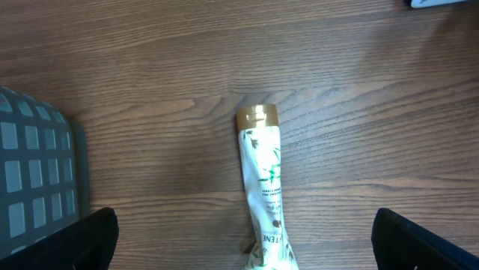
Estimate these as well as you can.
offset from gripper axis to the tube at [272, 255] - 3.3 centimetres to the right; 14.9 centimetres down
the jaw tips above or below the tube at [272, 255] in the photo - above
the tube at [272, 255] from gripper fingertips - 18.3 centimetres
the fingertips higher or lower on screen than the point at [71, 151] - lower
